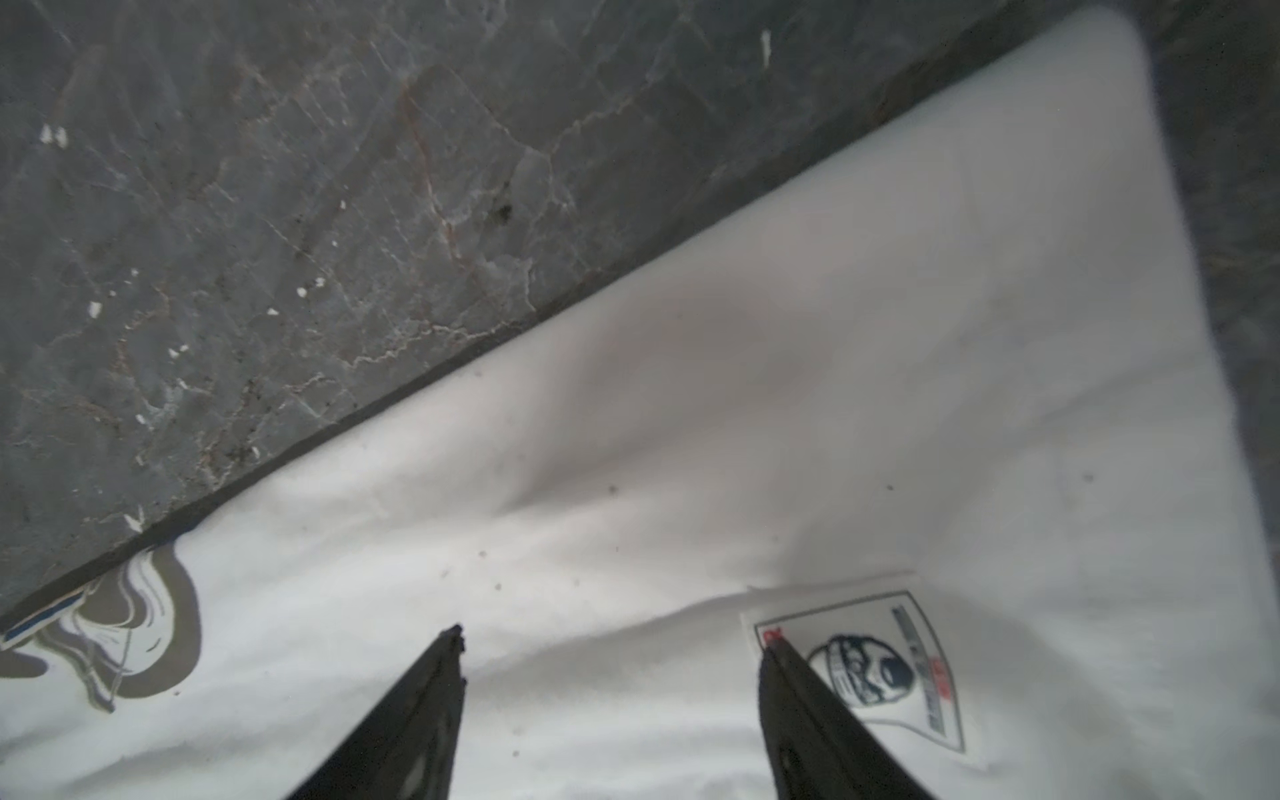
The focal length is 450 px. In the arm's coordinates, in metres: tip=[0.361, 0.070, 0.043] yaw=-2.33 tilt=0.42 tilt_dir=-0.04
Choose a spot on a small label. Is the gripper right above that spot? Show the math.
Small label: pixel (869, 645)
Where the gripper would land: (638, 583)
Error right in the image ≈ 0.057 m
Error up in the image ≈ -0.008 m
Image right, in the arm's axes = (cos(yaw), sin(yaw)) = (cos(-2.33), sin(-2.33)) = (-0.688, -0.725)
Image up, in the arm's axes = (-sin(yaw), cos(yaw)) = (0.725, -0.688)
Move = error right × image right + error up × image up = 0.057 × (-0.688, -0.725) + (-0.008) × (0.725, -0.688) = (-0.045, -0.036) m
Target = tip + move = (0.361, 0.070) + (-0.045, -0.036) = (0.316, 0.034) m
Length of the move = √((-0.045)² + (-0.036)²) = 0.058 m
Lined up (within 0.02 m)? 0.058 ≥ 0.02, so no
